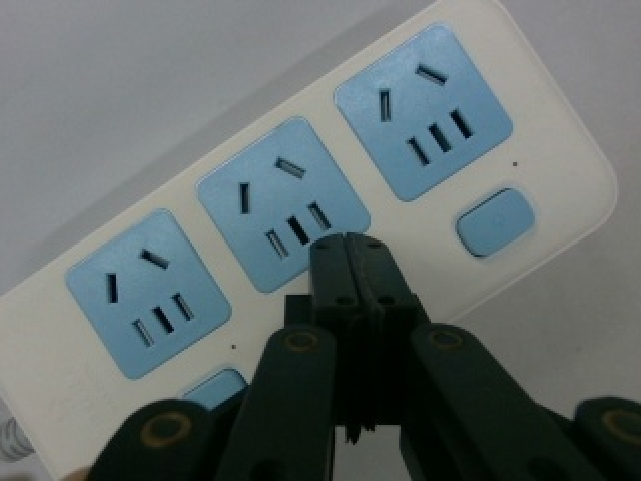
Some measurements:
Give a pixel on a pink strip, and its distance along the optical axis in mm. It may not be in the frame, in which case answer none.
none
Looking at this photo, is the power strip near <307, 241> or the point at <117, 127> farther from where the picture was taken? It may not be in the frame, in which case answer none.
The point at <117, 127> is further away.
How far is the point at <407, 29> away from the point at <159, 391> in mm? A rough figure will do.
Around 113 mm.
